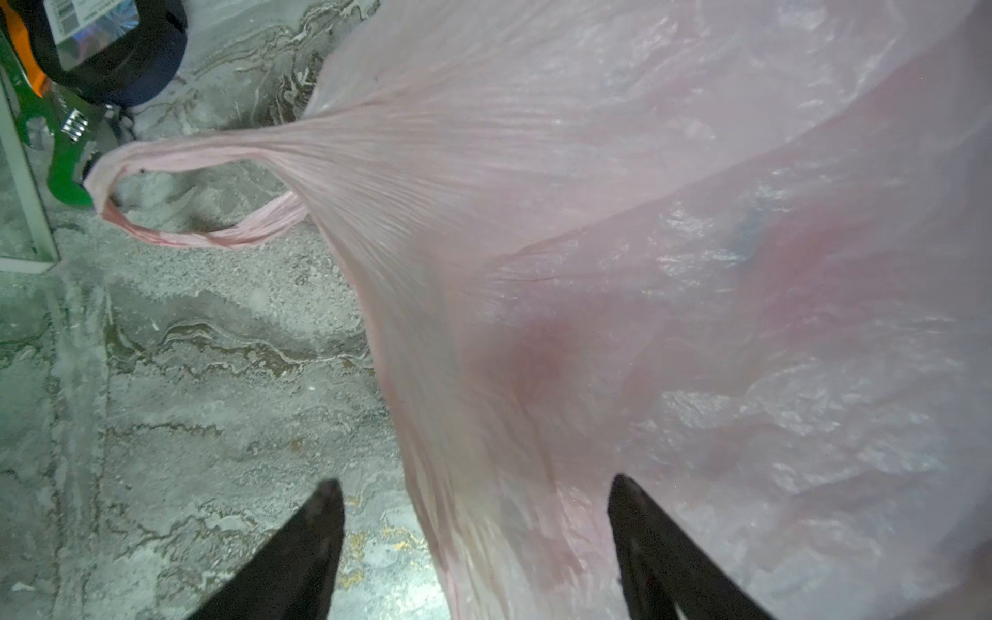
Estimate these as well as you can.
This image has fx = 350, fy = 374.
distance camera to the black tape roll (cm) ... 19.0
